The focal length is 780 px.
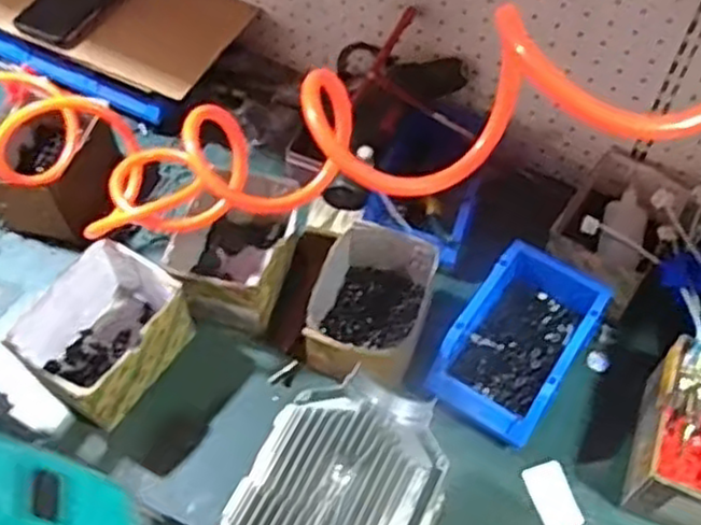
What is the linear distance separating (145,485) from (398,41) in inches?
21.85

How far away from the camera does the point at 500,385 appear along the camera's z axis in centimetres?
80.0

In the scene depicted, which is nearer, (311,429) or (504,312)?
(311,429)

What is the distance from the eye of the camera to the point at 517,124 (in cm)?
90.4

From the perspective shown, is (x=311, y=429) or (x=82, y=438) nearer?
(x=311, y=429)

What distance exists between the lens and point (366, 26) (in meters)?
0.93

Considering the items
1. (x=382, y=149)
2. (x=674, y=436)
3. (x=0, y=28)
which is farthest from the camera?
(x=0, y=28)

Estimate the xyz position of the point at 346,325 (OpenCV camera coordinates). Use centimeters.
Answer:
(-0.4, 6.7, 83.3)

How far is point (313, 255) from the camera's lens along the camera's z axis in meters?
0.92

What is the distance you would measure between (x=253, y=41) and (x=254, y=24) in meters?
0.02

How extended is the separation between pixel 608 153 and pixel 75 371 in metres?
0.62

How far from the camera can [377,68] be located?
87.7cm

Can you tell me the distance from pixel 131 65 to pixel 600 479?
0.72m

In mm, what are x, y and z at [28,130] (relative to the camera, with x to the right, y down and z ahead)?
(-385, -158, 949)

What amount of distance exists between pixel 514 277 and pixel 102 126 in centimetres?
49.4

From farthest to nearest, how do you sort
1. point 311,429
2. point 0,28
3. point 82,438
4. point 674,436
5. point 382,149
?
point 0,28 → point 382,149 → point 82,438 → point 674,436 → point 311,429

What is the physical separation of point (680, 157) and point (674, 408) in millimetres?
282

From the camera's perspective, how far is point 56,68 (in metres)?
1.03

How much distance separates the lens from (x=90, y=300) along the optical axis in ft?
2.83

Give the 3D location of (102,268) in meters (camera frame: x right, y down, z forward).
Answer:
(-0.256, 0.006, 0.818)

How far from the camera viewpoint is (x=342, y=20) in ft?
3.10

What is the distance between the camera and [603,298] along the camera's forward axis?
0.79 meters

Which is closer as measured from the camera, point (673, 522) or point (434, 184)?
point (434, 184)
